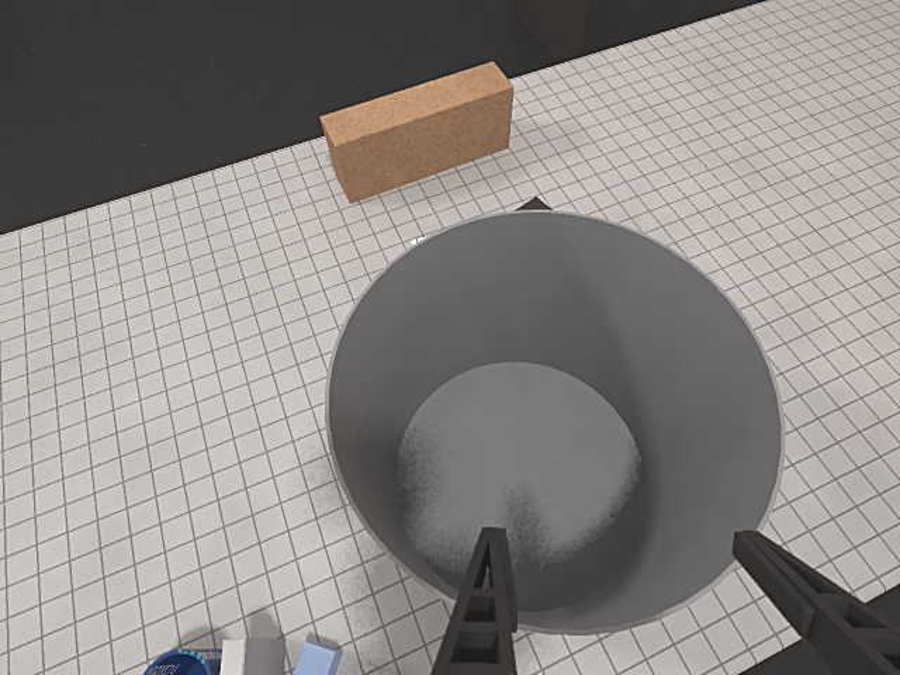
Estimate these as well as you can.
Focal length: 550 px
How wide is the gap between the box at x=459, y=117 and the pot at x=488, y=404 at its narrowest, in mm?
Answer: 193 mm
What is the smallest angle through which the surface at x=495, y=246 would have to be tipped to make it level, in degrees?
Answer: 85 degrees
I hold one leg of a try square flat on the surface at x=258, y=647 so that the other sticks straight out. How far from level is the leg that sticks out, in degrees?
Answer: 0 degrees
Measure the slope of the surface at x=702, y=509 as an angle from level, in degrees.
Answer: 85 degrees
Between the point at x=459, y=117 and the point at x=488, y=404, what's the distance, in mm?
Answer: 254 mm
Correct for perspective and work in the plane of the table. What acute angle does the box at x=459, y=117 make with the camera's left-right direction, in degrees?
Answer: 25 degrees
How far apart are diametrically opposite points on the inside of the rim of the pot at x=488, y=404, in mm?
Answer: 198 mm
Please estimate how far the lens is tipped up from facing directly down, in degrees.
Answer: 29 degrees
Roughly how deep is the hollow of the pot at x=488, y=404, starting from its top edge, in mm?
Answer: 154 mm
